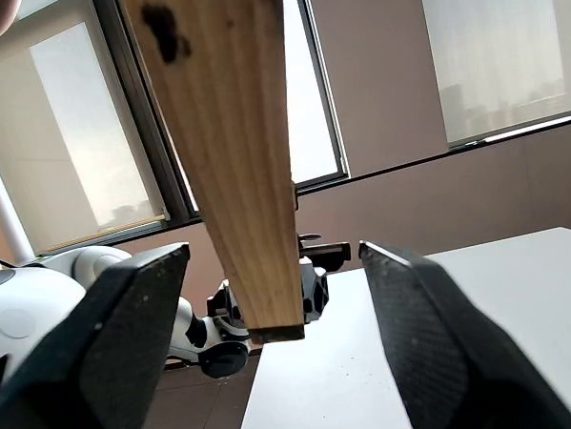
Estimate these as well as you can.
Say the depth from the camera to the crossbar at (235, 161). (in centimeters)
roughly 8.0 centimeters
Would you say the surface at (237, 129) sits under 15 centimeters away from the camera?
yes
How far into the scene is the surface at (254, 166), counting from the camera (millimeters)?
roughly 82 millimeters
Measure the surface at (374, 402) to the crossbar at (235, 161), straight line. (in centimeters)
roughly 42.2 centimeters
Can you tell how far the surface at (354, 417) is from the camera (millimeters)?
roughly 365 millimeters
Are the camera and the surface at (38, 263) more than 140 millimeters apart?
yes
